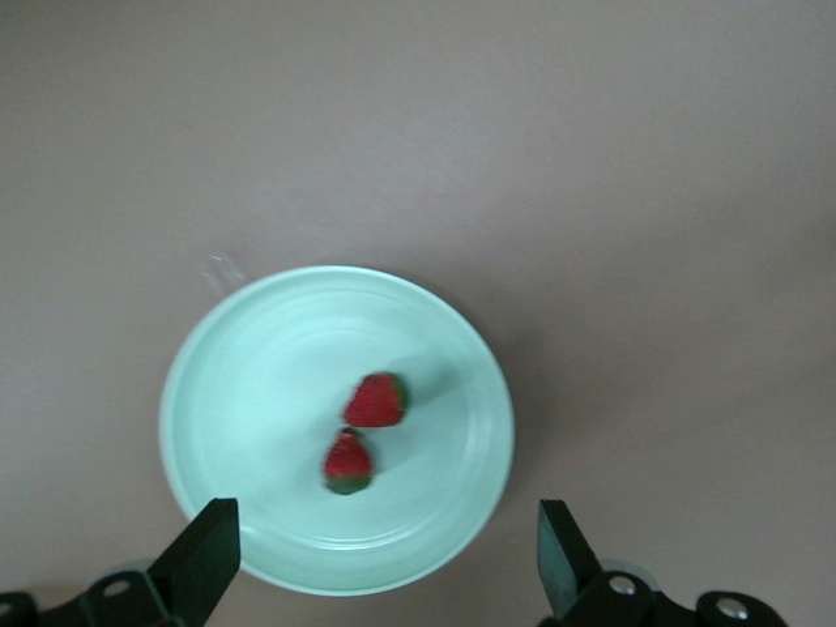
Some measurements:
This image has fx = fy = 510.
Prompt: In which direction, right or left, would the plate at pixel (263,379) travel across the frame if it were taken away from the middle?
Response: left

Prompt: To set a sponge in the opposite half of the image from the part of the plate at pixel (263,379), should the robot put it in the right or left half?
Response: right

